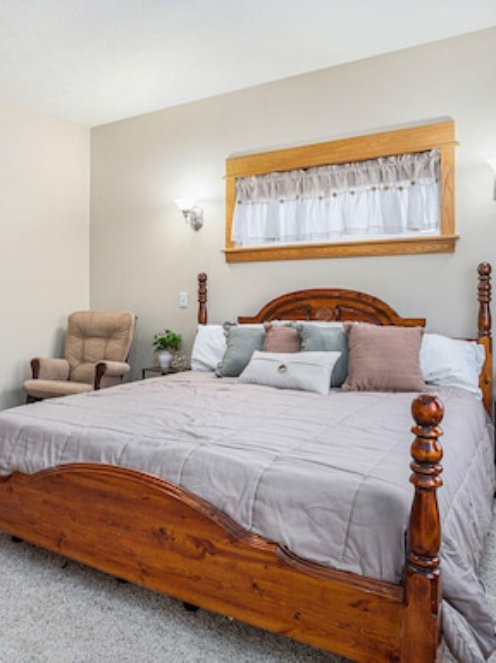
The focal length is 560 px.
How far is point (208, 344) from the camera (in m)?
4.16
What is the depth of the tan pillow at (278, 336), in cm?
365.8
